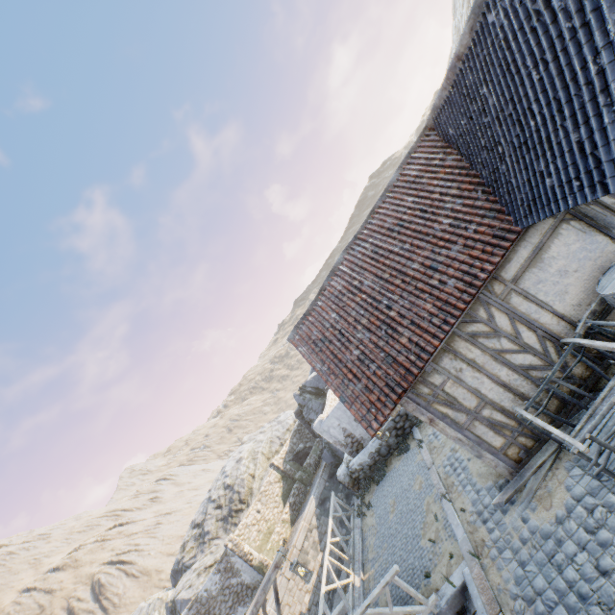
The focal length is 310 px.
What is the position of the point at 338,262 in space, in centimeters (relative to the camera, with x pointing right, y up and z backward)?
(99, 141, -971)

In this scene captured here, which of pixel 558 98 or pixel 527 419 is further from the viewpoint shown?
pixel 527 419

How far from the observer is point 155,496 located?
73125 mm

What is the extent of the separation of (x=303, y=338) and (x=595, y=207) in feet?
24.1

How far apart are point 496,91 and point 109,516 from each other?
312 ft

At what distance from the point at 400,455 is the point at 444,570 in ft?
17.9

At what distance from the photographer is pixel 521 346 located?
21.0 feet

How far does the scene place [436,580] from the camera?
6844 mm

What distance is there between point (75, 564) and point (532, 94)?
7720 cm

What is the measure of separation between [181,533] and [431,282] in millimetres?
61068

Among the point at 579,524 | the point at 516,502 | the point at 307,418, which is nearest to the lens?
the point at 579,524

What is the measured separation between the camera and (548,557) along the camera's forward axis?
5.05 metres

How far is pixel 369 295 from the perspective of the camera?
838 cm

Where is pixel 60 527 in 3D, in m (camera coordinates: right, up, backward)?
(-57.33, -50.88, -71.25)

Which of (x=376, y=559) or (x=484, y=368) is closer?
(x=484, y=368)

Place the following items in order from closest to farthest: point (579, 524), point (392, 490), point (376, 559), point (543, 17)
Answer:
point (543, 17) → point (579, 524) → point (376, 559) → point (392, 490)

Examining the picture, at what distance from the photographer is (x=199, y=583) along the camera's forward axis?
69.9ft

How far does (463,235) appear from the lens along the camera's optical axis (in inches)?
276

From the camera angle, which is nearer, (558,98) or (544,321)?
(558,98)

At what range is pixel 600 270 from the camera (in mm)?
6133

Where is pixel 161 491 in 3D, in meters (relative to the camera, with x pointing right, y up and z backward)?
(-36.19, -45.74, -76.44)

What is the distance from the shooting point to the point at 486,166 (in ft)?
22.4

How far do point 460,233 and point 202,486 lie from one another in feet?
277
